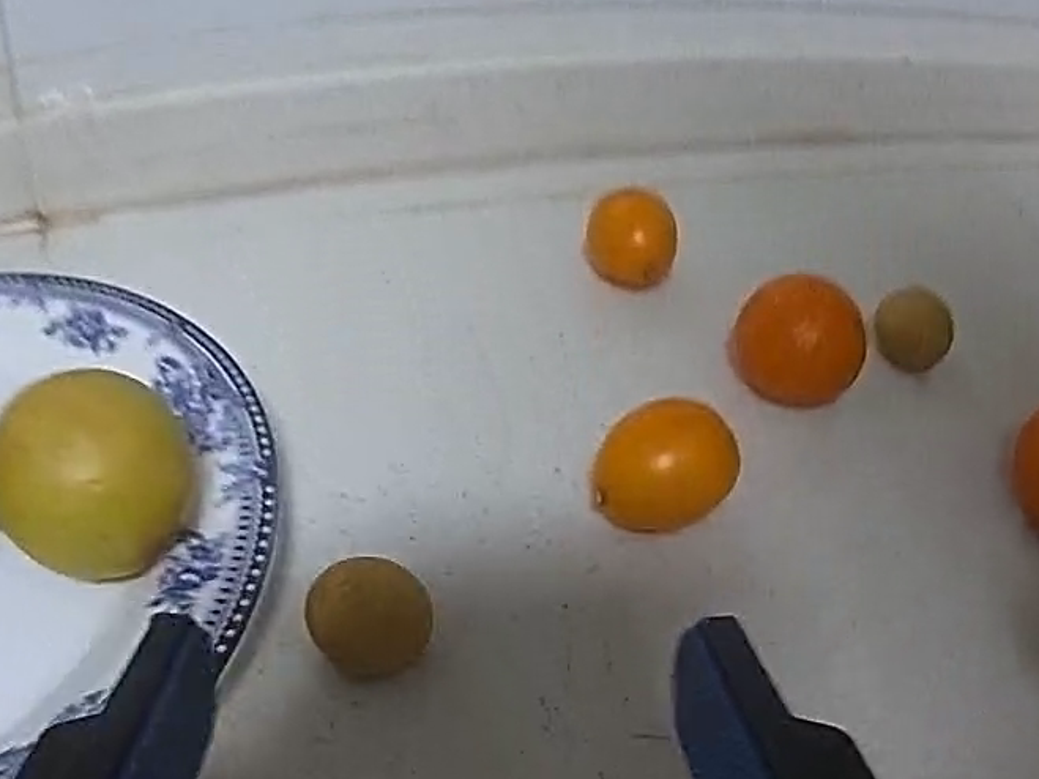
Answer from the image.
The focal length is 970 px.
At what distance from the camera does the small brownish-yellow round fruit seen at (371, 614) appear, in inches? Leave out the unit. 8
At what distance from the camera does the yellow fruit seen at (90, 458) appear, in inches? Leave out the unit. 8
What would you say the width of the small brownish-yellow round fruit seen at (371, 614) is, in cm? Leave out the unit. 3
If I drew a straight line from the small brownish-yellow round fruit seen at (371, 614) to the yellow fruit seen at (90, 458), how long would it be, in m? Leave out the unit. 0.07
